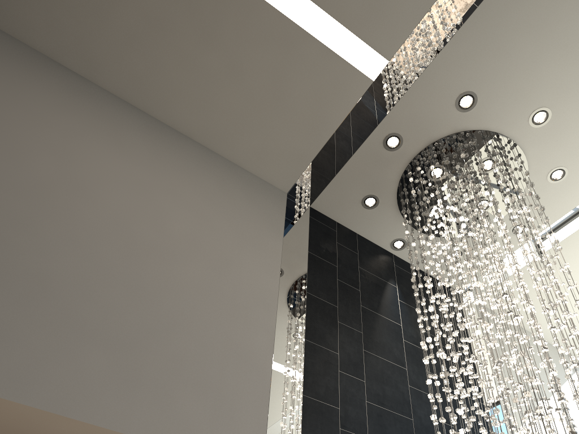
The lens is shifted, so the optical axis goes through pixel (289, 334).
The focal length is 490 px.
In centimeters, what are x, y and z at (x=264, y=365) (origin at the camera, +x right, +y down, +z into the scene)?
(-19, 25, 382)

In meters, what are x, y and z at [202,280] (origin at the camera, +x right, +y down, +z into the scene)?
(-0.70, -0.43, 3.92)

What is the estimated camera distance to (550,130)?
455cm

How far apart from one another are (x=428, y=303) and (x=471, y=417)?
2.73 meters

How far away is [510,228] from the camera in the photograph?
5.46 meters

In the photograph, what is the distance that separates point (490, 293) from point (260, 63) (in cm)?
278

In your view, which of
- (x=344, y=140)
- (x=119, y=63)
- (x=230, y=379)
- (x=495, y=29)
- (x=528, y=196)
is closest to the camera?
(x=230, y=379)

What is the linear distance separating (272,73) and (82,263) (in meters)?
2.38

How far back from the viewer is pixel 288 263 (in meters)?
4.64

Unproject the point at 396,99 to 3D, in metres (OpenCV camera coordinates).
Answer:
(0.96, -2.11, 4.40)

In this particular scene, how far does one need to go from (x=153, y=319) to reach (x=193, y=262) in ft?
2.33

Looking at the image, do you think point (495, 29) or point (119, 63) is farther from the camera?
point (119, 63)

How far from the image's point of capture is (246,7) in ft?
12.7

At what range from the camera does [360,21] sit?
392 centimetres

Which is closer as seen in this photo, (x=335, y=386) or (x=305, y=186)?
(x=335, y=386)

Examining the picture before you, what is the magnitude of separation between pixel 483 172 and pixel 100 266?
353 centimetres

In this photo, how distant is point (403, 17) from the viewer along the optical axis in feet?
12.7

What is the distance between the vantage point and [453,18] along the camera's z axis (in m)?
3.87

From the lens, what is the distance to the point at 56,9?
396 cm

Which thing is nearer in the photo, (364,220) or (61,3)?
(61,3)

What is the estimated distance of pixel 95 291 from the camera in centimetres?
332

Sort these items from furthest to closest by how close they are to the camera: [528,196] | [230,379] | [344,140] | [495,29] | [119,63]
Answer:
1. [528,196]
2. [344,140]
3. [119,63]
4. [495,29]
5. [230,379]

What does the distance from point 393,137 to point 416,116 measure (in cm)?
28
